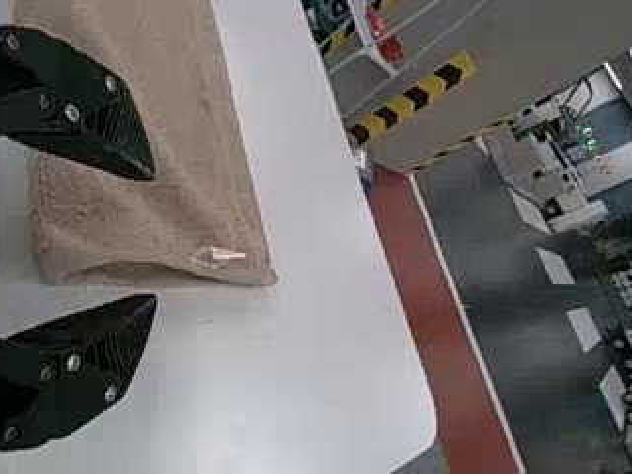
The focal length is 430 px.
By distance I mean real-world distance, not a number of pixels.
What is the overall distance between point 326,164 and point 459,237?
339.2 cm

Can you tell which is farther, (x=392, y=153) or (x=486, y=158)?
(x=486, y=158)

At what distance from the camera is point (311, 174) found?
0.457m

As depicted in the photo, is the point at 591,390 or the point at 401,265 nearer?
the point at 401,265

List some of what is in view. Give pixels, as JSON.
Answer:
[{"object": "small white tag", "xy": [222, 255]}, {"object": "towel", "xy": [147, 206]}]

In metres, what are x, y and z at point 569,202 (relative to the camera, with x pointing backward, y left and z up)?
(-8.317, -4.881, 0.667)

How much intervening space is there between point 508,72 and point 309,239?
2.229 m

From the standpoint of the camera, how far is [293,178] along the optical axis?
429mm

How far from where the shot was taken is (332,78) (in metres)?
2.579

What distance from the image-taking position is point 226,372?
0.278 m

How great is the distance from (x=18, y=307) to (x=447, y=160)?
4.544 metres

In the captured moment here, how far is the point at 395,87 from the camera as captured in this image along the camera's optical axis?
230.5 cm

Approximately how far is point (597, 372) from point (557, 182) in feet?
11.591

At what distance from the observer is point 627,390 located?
6881mm

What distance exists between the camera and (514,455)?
2680mm

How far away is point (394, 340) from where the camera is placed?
443 millimetres

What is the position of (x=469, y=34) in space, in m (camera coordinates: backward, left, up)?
(-2.061, -0.734, 0.974)

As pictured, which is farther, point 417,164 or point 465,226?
point 465,226
